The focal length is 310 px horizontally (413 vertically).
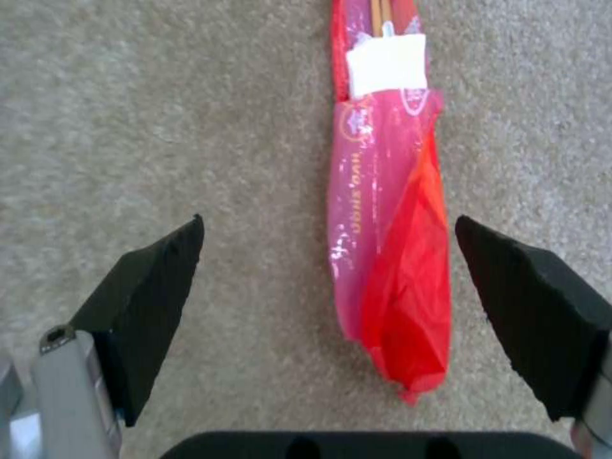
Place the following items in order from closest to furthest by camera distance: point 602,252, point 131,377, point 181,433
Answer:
point 131,377
point 181,433
point 602,252

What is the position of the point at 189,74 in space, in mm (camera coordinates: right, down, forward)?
(-68, -67, 177)

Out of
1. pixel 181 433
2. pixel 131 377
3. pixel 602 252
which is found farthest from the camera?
pixel 602 252

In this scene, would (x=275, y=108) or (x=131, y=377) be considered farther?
(x=275, y=108)

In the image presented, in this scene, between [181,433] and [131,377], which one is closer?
[131,377]

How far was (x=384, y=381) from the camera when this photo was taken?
17.2 centimetres

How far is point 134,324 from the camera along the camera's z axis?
76 millimetres

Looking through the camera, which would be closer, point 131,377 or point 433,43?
point 131,377

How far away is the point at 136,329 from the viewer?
0.252 ft

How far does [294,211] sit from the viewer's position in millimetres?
177

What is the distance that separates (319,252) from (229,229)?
0.168ft

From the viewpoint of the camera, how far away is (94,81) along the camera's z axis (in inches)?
6.64

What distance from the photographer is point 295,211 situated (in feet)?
0.580

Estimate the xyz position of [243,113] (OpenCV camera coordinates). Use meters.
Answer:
(-0.037, -0.050, 0.179)

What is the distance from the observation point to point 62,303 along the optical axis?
0.153 m

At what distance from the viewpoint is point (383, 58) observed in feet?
0.595

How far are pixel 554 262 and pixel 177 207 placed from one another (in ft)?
0.535

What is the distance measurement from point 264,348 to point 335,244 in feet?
0.186

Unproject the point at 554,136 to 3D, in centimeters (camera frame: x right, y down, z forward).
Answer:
(17.1, -4.8, 21.0)

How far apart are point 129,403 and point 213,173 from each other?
4.49 inches

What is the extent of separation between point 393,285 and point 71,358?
4.80 inches

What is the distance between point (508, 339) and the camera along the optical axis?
95mm

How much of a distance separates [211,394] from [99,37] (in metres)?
0.161
